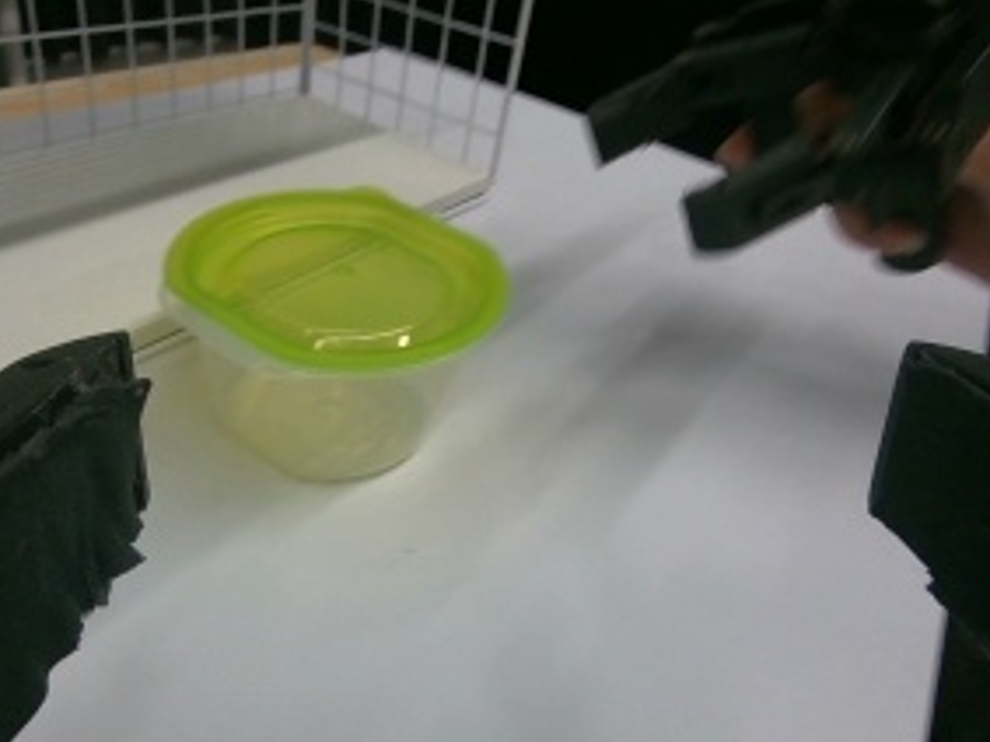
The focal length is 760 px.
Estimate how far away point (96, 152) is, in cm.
38.3
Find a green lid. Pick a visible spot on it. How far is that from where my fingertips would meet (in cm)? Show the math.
Where the fingertips would meet: pixel (502, 390), depth ≈ 11.4 cm
Green lid: pixel (330, 274), depth ≈ 24.8 cm
Forward = object depth - fingertip depth = 24.8 - 11.4 = 13.4 cm
Right of the fingertips ≈ -4.4 cm
Down from the fingertips ≈ -2.9 cm
Distance = √(forward² + right² + down²) = √(13.4² + (-4.4)² + (-2.9)²) = 14.4 cm
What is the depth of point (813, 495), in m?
0.281
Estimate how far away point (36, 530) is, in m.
0.069
